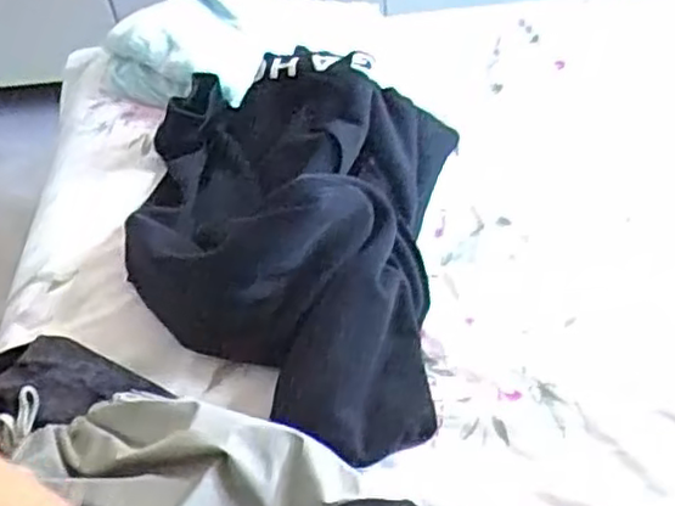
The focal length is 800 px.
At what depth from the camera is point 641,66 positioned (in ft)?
3.821

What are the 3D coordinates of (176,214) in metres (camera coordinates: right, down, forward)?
(-0.183, -0.044, 0.918)

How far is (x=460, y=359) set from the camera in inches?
32.46

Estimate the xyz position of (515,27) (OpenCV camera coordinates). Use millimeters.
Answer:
(274, -349, 1219)

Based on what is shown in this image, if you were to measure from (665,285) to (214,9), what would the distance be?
29.84 inches

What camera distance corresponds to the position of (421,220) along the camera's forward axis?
936 millimetres

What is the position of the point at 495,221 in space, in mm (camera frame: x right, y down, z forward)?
(192, -38, 957)

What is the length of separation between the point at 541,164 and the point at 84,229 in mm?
587

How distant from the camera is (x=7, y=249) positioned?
193.6 cm

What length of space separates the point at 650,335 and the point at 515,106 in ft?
1.380

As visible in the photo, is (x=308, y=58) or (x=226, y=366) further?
(x=308, y=58)

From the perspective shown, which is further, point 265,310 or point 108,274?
point 108,274

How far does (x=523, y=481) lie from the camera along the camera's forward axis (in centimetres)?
72.8

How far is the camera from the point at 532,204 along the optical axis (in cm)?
97.6

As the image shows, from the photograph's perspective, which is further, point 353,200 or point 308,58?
point 308,58

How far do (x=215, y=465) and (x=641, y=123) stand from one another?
752mm

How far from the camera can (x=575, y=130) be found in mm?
1059

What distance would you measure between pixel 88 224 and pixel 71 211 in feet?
0.093

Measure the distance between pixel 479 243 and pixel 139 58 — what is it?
22.37 inches

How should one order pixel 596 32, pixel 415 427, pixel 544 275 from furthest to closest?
1. pixel 596 32
2. pixel 544 275
3. pixel 415 427

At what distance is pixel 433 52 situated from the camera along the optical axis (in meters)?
1.228

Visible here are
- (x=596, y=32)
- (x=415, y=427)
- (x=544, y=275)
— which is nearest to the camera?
(x=415, y=427)

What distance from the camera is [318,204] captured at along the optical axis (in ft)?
2.651
